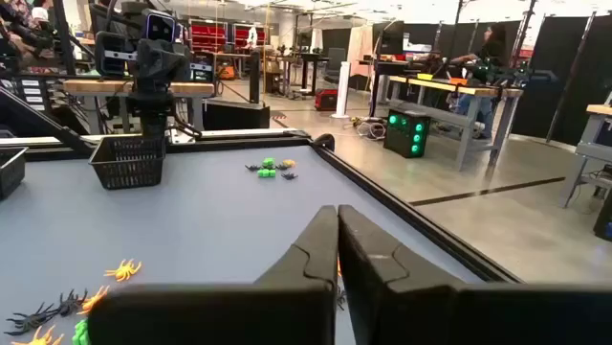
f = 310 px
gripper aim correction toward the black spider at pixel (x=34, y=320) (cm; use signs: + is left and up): 24.7, -16.0
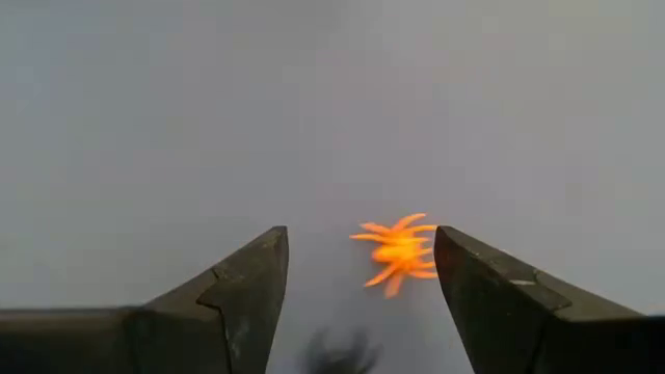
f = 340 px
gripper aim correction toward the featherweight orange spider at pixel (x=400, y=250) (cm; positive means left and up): -1.6, -1.4
